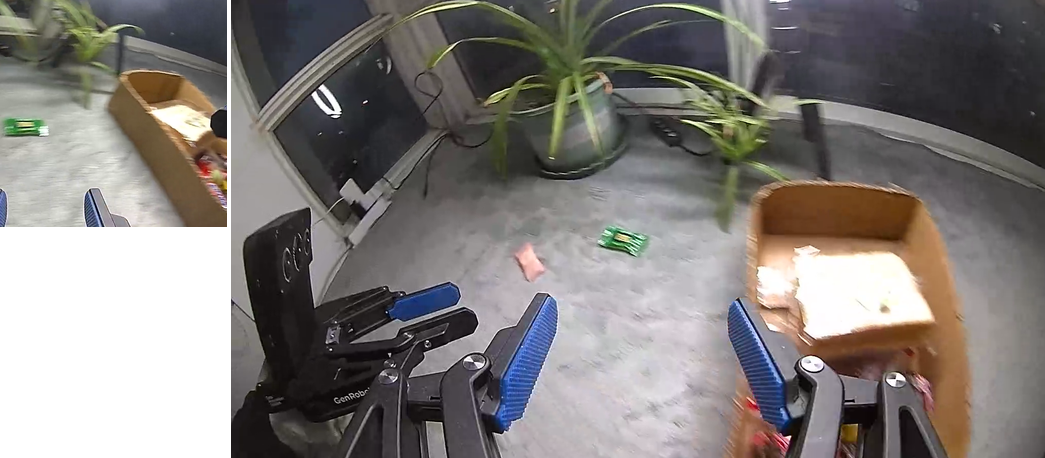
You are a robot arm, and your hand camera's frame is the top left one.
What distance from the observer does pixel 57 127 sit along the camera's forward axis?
303mm

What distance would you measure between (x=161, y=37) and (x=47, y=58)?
0.387m

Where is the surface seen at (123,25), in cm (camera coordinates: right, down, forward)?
(2.1, -13.9, 37.8)

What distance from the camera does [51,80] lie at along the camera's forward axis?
37.2 centimetres

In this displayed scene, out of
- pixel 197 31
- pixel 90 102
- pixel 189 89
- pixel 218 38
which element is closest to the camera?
pixel 90 102

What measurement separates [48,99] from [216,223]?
267 mm

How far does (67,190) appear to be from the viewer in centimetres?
24.2

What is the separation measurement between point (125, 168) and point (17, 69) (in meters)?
0.219

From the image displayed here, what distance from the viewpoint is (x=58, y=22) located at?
328mm

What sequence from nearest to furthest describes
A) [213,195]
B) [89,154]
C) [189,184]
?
[213,195] < [189,184] < [89,154]

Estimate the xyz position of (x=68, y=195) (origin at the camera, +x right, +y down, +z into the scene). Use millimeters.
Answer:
(-43, 82, 238)

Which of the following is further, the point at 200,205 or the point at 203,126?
the point at 203,126

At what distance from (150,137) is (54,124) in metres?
0.120

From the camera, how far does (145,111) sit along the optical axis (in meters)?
0.304

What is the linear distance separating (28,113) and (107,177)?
0.411 ft

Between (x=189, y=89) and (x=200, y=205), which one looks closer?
(x=200, y=205)

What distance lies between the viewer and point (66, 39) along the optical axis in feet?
1.250

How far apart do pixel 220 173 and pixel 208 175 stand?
0.082 ft

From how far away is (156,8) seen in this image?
1.973ft

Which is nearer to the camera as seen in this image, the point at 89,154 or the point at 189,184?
the point at 189,184

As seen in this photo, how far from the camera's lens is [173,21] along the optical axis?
0.655 meters

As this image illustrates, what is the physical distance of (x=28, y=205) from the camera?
21.0cm

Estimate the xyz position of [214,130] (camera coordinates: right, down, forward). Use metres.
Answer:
(0.068, 0.010, 0.155)
